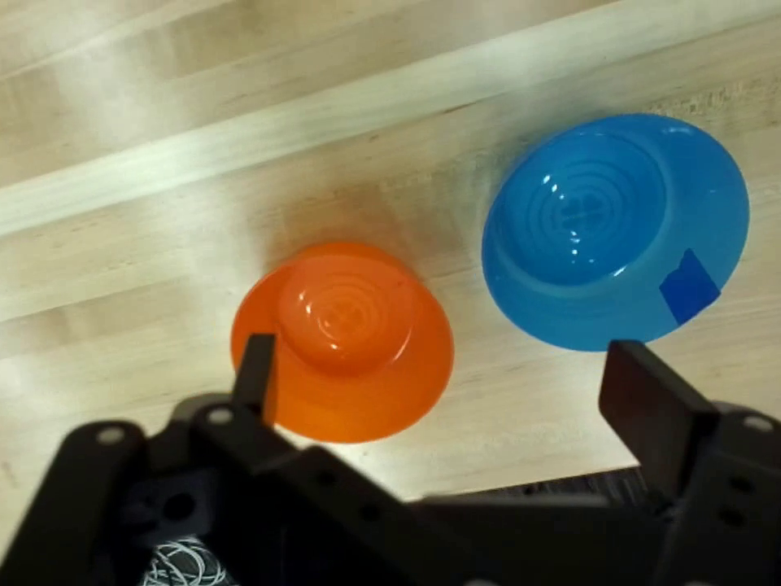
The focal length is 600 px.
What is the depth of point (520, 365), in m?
0.375
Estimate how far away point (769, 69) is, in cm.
29.2
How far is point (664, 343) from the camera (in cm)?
36.1
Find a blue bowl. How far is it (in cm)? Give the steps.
Location: (614, 231)
Endpoints: (482, 259), (749, 203)
Size in the image = sqrt((749 - 482)**2 + (259 - 203)**2) = 273 px
Real size ~ 13.4 cm
Depth = focal length * real size / size in the image = 600 * 13.4 / 273 = 29.5 cm
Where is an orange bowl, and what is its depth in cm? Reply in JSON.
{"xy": [346, 359], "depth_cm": 37.2}
